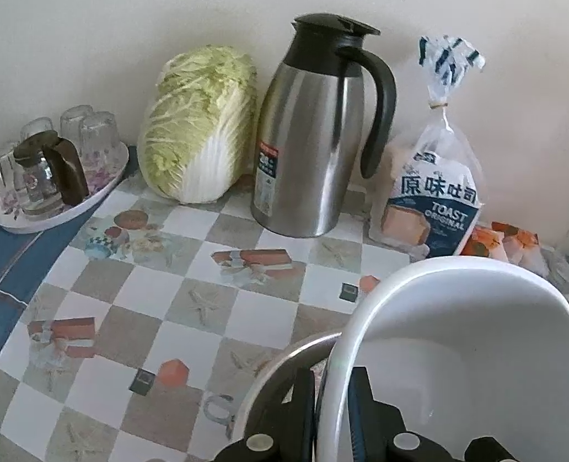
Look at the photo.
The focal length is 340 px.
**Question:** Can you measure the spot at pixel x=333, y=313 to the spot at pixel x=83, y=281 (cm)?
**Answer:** That's roughly 29.8 centimetres.

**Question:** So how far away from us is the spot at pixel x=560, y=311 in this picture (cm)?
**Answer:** Somewhere near 9.0 centimetres.

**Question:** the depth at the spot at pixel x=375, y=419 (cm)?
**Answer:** Roughly 7.8 centimetres.

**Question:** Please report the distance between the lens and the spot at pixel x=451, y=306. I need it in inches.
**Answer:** Depth: 4.5 inches.

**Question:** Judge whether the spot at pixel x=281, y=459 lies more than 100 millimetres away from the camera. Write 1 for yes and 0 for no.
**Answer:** 0

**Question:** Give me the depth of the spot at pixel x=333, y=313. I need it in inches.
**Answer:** Estimated at 14.0 inches.

